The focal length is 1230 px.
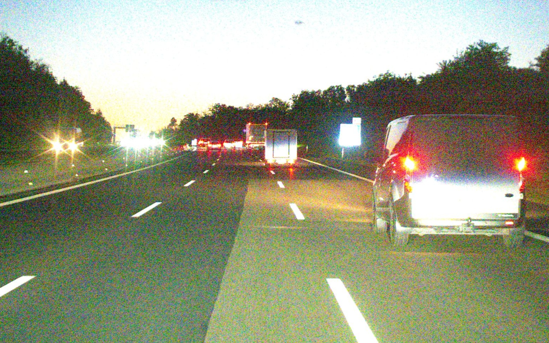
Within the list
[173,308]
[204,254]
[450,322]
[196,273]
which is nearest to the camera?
[450,322]

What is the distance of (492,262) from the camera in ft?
53.7

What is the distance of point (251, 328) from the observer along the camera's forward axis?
10.3 m

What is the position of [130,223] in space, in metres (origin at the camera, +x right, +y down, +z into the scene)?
(-2.73, 0.99, 23.38)

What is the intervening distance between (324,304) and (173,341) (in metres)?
2.65

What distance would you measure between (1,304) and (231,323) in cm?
244

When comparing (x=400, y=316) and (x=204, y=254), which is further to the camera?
(x=204, y=254)

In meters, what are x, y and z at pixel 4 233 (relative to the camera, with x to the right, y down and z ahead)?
(-4.52, 1.03, 20.52)

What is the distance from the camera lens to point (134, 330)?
396 inches

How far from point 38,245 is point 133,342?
9160mm

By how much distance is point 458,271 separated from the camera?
15323 mm

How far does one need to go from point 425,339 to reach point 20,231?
40.3 feet

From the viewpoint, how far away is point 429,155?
16241 millimetres

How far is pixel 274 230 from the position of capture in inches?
862

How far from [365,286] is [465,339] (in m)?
3.71

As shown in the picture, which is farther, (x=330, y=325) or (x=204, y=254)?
(x=204, y=254)

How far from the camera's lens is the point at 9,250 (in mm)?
17687

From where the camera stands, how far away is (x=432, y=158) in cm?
1619

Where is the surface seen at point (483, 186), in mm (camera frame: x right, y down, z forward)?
(2740, 192, 16103)

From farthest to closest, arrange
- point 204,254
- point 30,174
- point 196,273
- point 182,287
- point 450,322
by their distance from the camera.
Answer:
point 30,174, point 204,254, point 196,273, point 182,287, point 450,322

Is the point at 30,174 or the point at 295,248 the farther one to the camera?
the point at 30,174

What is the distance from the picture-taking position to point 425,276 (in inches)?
575

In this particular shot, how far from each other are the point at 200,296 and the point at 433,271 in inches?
151
